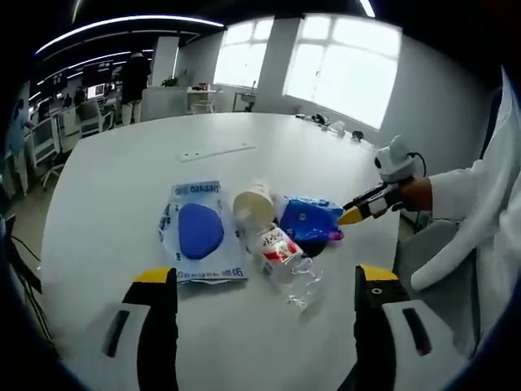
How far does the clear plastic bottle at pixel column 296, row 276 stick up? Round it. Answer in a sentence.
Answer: The clear plastic bottle at pixel column 296, row 276 stands 6 centimetres high.
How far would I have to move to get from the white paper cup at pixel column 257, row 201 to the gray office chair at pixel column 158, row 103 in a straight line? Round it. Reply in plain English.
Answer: Straight-line distance, the white paper cup at pixel column 257, row 201 to the gray office chair at pixel column 158, row 103: 153 centimetres.
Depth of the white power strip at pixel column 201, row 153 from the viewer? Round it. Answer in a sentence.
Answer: Relative to the camera, the white power strip at pixel column 201, row 153 sits at a depth of 50 centimetres.
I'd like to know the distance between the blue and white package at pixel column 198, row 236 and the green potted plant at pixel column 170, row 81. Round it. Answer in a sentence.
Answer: Taking depth into account, the blue and white package at pixel column 198, row 236 and the green potted plant at pixel column 170, row 81 are 375 centimetres apart.
